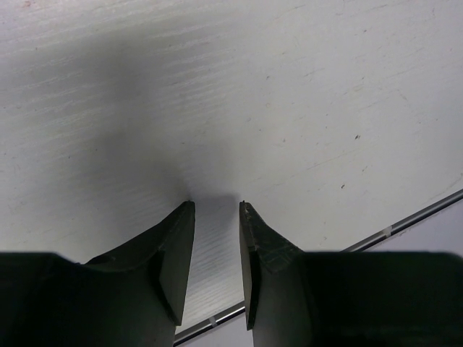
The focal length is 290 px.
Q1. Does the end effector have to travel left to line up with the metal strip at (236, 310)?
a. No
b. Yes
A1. a

